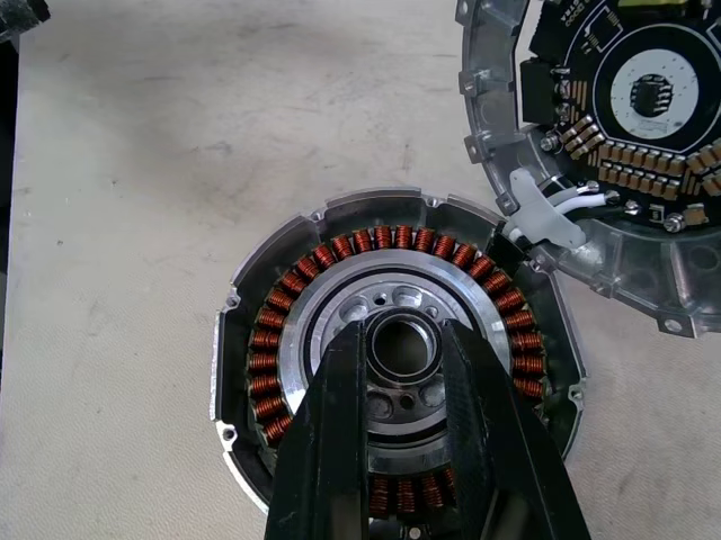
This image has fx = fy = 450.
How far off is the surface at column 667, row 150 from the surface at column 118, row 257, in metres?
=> Approximately 0.157m
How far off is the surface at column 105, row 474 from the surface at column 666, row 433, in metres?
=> Approximately 0.149m
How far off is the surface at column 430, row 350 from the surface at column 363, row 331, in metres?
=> Approximately 0.022m
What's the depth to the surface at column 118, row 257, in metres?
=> Approximately 0.152m
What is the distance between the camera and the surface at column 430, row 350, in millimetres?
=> Approximately 103mm
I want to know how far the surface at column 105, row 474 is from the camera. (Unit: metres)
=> Approximately 0.118m
